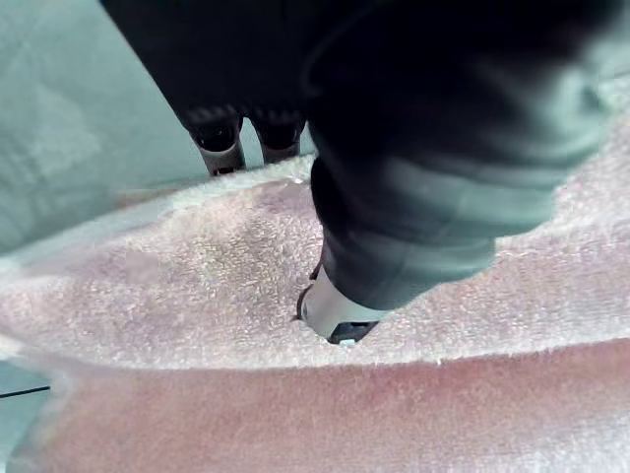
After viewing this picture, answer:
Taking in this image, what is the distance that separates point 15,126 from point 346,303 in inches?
6.33

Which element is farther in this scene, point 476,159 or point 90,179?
point 90,179

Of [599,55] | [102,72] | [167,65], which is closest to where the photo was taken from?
[599,55]

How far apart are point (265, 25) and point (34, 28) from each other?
0.419 feet

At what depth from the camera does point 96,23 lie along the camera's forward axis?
4.58 inches

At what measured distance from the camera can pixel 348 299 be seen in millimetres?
81

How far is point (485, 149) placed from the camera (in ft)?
0.159

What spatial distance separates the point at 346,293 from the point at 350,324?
1.7 centimetres

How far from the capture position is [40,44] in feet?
0.380

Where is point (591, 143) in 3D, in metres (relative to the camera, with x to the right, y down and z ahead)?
(0.047, -0.018, 0.052)

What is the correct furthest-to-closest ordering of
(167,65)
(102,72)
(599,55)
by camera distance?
(102,72) → (167,65) → (599,55)

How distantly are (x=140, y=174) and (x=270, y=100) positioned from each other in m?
0.096

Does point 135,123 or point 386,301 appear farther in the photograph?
point 135,123

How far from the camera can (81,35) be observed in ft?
0.385

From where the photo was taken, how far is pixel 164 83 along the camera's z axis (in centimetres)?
7.0

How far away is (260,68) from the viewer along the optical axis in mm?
64

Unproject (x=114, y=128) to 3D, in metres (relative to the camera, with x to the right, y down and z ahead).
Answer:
(-0.092, -0.051, 0.131)

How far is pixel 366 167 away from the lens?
0.057 meters

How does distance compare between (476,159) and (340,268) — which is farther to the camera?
(340,268)

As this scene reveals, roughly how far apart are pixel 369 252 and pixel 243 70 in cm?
4.9

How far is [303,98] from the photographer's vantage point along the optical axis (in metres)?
0.064

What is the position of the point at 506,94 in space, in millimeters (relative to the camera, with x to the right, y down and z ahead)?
(26, -22, 43)

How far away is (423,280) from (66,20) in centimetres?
16.3
